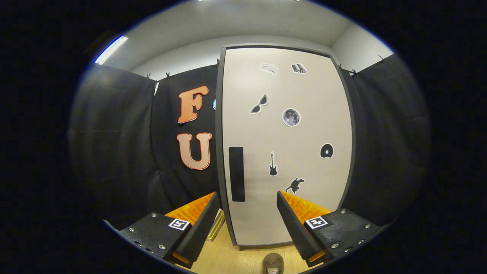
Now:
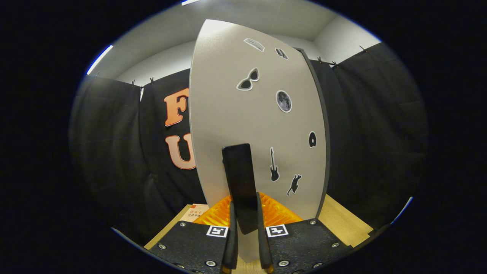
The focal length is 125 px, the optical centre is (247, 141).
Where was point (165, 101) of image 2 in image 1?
[180, 97]
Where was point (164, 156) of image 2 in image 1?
[174, 153]
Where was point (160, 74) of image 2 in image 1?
[177, 70]
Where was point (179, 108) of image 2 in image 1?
[194, 106]
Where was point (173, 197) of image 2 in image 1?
[177, 195]
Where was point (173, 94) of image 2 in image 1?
[189, 91]
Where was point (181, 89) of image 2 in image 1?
[198, 86]
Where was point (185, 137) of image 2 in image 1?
[198, 136]
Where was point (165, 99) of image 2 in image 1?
[180, 95]
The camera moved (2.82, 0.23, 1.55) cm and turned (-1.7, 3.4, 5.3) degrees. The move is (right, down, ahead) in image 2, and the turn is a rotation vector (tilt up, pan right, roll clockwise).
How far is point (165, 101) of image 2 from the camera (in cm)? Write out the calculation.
Same point in image 1: (180, 97)
Lens distortion: too large to triangulate
Estimated depth ≈ 77.7 cm
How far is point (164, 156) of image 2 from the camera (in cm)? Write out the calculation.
Same point in image 1: (174, 153)
Lens distortion: too large to triangulate
Estimated depth ≈ 79.0 cm
